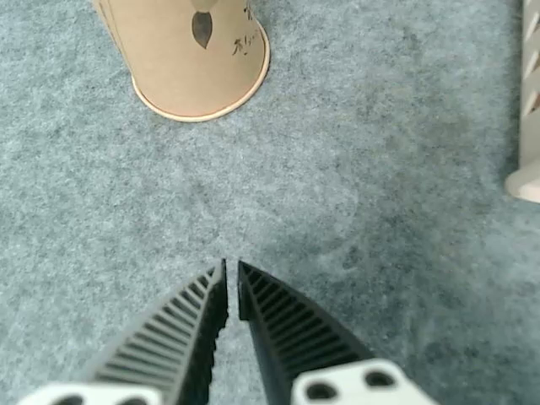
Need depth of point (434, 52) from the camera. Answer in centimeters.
15.1cm
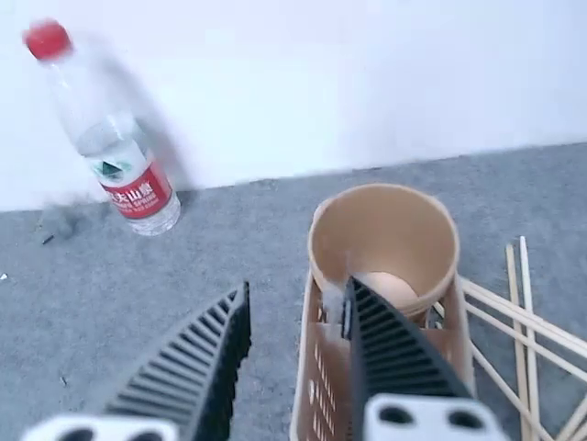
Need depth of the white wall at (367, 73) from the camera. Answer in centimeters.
42.2cm
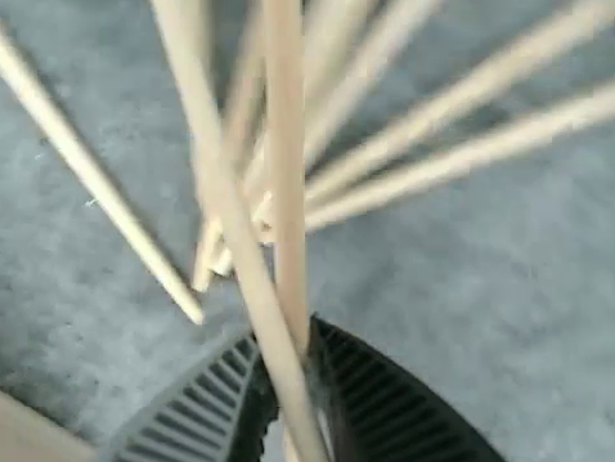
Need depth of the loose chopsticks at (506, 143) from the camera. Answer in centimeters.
14.3cm
